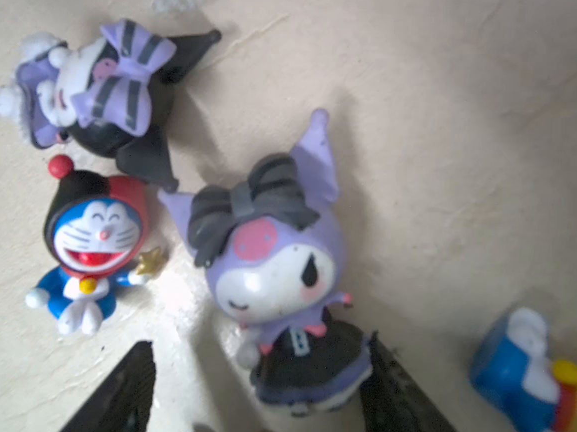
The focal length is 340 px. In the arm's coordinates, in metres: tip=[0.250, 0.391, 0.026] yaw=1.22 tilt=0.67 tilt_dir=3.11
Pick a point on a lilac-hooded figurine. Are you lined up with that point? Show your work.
Lilac-hooded figurine: at (276, 261)
Where the gripper would land if lowered straight down: (253, 366)
Gap right in the picture ~ 0.011 m
Gap up in the picture ~ 0.028 m
Picture right, in the arm's axes = (cos(yaw), sin(yaw)) = (cos(1.22), sin(1.22)) = (0.344, 0.939)
Picture up, in the arm's axes = (-sin(yaw), cos(yaw)) = (-0.939, 0.344)
Move = gap right * picture right + gap up * picture up = 0.011 * (0.344, 0.939) + 0.028 * (-0.939, 0.344) = (-0.023, 0.020) m
New position = tip + move = (0.250, 0.391) + (-0.023, 0.020) = (0.227, 0.411) m
Distance to move = sqrt((-0.023)**2 + 0.020**2) = 0.030 m
Lined up (within 0.02 m)? 0.030 >= 0.02, so no
